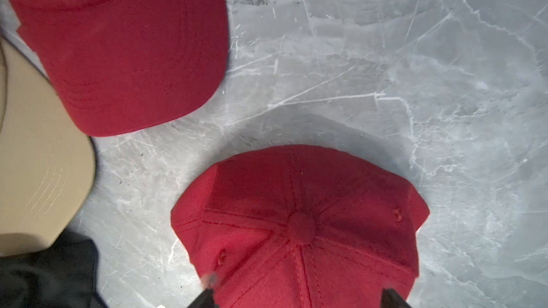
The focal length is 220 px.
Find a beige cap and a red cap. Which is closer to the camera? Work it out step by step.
Beige cap: pixel (45, 163), depth ≈ 19.2 cm
Red cap: pixel (301, 222), depth ≈ 11.5 cm
Compare the depths: 11.5 < 19.2
Closer to the camera: red cap
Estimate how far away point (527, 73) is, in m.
0.179
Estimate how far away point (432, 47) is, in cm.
17.7
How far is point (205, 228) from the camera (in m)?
0.136
